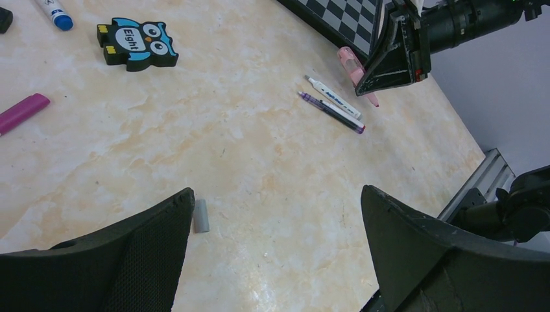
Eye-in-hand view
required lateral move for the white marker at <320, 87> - right
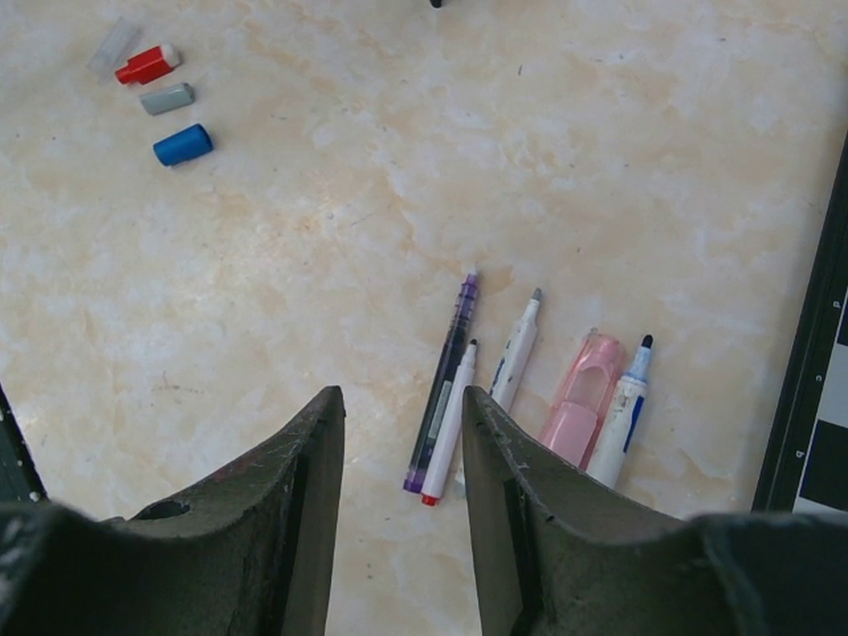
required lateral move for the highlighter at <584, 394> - right
